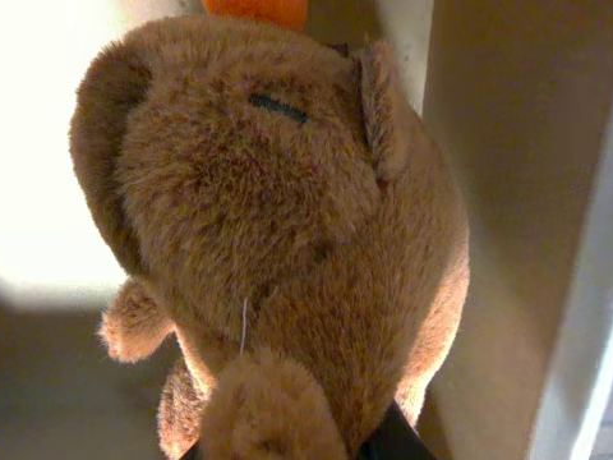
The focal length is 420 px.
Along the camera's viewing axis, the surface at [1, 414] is 18.5 centimetres out.
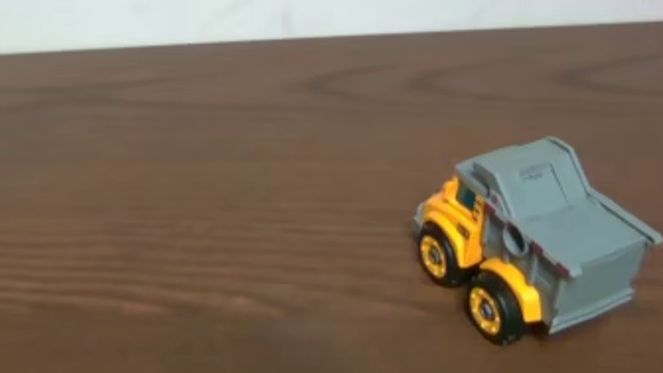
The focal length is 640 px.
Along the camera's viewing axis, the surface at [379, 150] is 44.7 centimetres out.
